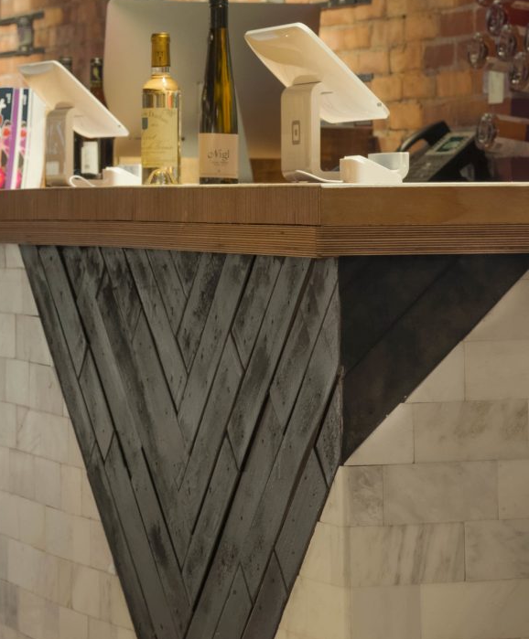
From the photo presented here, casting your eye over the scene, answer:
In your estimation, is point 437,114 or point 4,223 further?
point 437,114

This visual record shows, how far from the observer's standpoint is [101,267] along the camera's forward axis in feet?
11.5

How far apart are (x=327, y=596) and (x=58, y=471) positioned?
3.00ft

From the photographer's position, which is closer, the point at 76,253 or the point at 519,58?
the point at 76,253

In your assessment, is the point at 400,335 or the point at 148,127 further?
the point at 148,127

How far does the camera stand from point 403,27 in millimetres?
6245

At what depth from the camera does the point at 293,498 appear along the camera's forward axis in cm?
292

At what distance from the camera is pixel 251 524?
3.05 meters

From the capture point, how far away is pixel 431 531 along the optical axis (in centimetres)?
284

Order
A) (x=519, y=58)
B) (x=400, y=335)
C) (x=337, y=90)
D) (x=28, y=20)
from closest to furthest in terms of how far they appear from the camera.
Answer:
(x=400, y=335), (x=337, y=90), (x=519, y=58), (x=28, y=20)

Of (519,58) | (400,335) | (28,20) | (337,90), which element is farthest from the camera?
(28,20)

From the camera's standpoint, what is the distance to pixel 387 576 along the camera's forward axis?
282 centimetres

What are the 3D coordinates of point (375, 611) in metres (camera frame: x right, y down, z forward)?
(0.14, 0.37, 2.81)

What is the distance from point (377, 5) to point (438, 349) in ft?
12.0

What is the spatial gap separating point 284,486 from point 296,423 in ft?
0.31

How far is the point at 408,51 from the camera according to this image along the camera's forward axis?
6219mm

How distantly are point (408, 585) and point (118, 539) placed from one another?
2.38ft

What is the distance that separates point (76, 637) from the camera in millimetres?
3593

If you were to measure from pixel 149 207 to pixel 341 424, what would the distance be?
0.55 meters

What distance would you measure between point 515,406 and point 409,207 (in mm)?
324

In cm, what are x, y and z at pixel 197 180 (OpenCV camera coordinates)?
(-13, -27, 432)

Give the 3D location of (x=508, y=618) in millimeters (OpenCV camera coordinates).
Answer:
(319, 391, 2889)

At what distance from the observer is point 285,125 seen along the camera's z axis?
3498 mm
